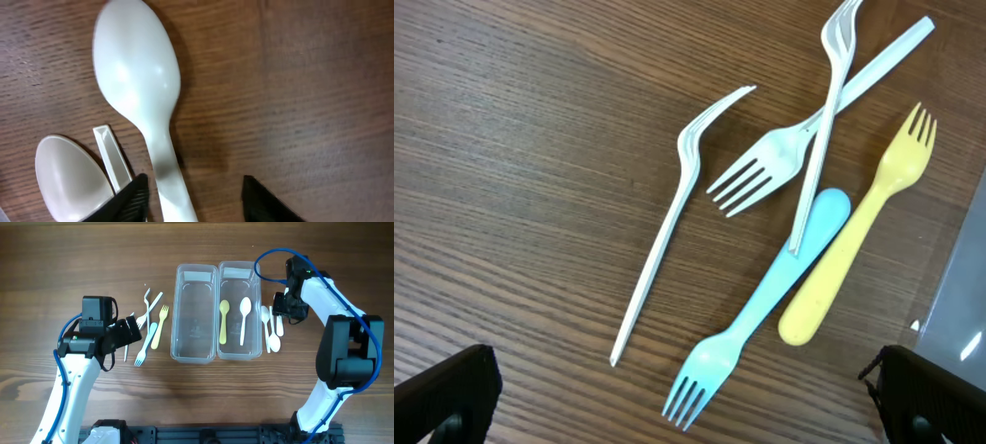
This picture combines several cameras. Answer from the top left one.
With respect to the gripper tips, the lateral displacement of the white spoon at column 138, row 81 is 2.2cm to the left.
Measured along the approach axis, the fingertips are short of the white spoon at column 138, row 81 by 0.6cm.
